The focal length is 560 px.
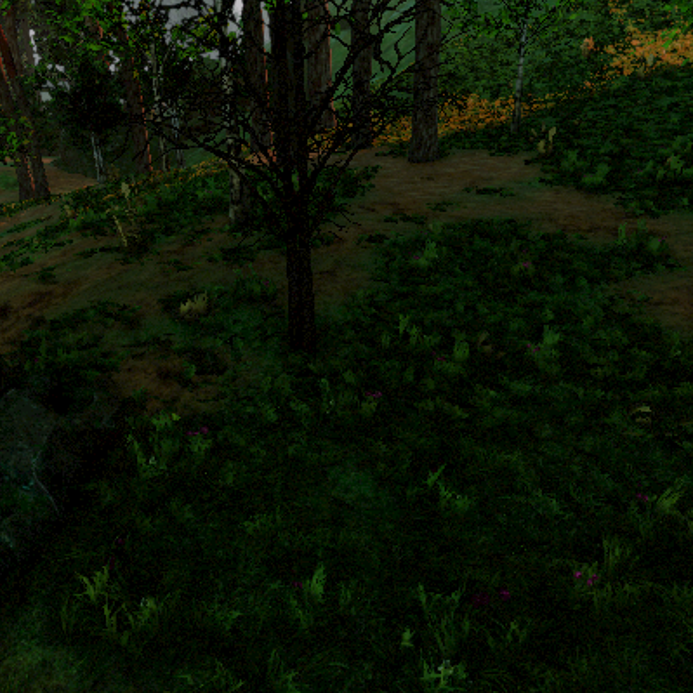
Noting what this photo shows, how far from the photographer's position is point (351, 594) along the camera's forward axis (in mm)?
3092

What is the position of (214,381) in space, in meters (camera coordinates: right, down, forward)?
(-1.35, 0.36, 5.54)

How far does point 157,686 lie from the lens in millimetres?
2776

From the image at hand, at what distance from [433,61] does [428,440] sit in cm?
1318

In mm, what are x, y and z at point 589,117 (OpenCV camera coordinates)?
(6915, -6520, 16885)

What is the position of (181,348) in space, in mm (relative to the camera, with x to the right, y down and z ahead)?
(-1850, 33, 6086)

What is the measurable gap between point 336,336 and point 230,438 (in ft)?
6.62

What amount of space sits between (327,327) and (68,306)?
3891 mm

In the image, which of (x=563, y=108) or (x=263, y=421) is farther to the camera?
(x=563, y=108)

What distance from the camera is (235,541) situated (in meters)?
3.63

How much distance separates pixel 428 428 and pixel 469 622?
6.41 feet

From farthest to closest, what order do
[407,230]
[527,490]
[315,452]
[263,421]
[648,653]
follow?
[407,230] > [263,421] > [315,452] > [527,490] > [648,653]

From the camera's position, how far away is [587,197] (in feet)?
37.0

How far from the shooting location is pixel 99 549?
11.5 ft

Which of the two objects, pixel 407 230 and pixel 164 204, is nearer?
pixel 407 230

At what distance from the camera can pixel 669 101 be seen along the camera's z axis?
1640 centimetres

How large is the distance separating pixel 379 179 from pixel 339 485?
1109 centimetres

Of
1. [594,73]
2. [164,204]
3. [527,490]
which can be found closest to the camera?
[527,490]

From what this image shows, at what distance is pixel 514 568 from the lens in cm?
328

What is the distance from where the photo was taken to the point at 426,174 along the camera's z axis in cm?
1407

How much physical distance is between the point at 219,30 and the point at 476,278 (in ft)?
13.4

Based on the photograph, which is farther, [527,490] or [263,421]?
[263,421]

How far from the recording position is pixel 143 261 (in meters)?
9.02
